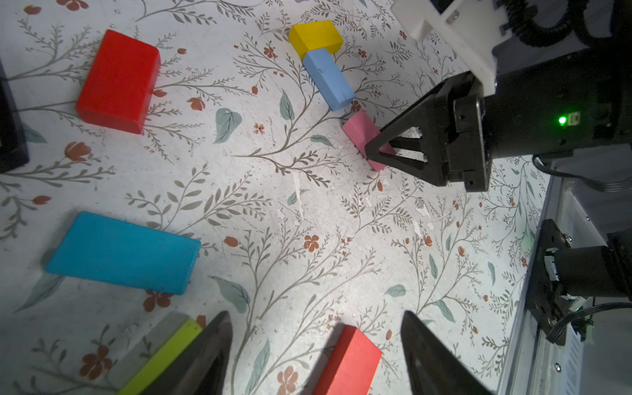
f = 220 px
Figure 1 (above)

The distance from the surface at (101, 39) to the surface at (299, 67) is 0.16 metres.
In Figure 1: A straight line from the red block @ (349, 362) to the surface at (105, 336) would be 0.14 metres long.
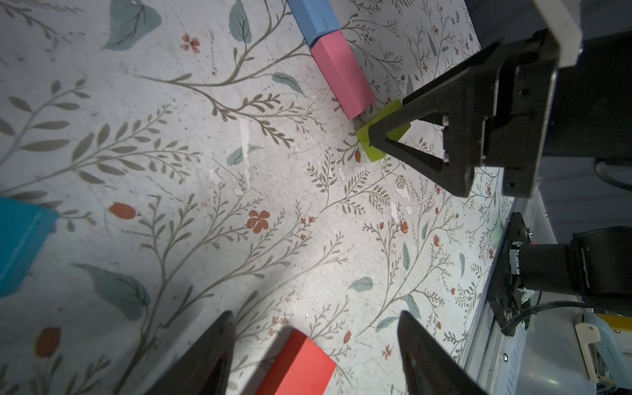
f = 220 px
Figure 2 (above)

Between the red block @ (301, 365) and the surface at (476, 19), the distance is 0.66 metres.
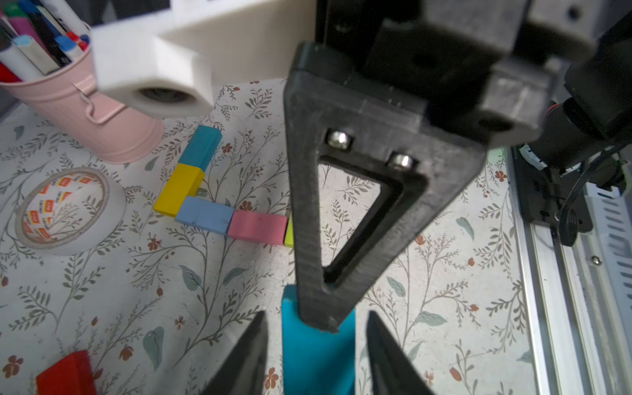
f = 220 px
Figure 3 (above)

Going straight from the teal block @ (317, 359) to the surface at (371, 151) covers 0.08 metres.
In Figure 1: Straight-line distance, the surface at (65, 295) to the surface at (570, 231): 0.72 metres.
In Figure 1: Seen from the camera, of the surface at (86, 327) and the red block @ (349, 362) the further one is the red block @ (349, 362).
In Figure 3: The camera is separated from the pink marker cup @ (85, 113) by 0.22 metres.
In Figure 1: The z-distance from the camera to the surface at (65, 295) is 0.11 metres.
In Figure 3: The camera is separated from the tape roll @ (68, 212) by 0.26 metres.
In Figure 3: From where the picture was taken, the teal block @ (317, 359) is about 0.09 metres away.
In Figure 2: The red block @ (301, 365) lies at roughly 0.12 metres from the camera.
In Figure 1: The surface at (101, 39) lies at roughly 0.16 metres from the camera.
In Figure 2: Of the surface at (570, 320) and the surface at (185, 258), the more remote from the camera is the surface at (570, 320).
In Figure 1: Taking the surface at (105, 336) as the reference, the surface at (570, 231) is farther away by 0.33 metres.
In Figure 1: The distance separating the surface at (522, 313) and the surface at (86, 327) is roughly 0.43 metres.
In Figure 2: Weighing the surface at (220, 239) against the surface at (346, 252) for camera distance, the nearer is the surface at (220, 239).
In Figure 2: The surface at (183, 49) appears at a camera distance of 0.12 metres.
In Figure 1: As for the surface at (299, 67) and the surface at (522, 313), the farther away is the surface at (522, 313).
